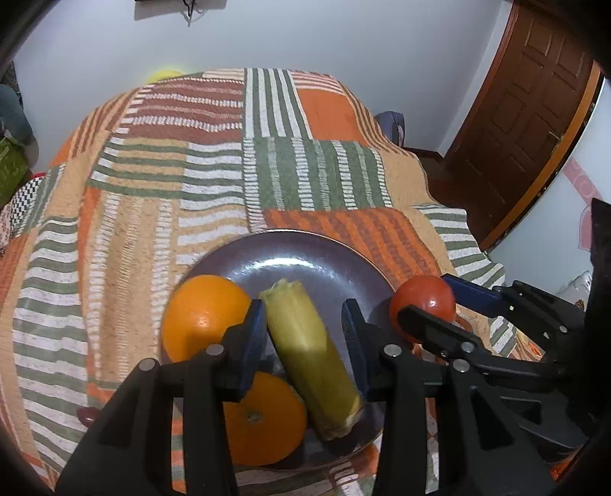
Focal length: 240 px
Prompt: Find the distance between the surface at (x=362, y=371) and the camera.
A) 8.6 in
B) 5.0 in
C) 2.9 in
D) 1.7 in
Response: C

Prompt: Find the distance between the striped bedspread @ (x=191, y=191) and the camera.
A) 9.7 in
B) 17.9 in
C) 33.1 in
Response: A

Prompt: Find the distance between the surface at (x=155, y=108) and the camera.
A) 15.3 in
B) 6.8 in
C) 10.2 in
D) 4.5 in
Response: C

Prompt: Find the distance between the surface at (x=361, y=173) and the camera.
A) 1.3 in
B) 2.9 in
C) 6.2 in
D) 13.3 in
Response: D

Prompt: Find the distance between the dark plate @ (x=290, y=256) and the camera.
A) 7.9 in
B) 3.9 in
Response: A

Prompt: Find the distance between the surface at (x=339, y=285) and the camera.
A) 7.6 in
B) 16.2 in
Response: A

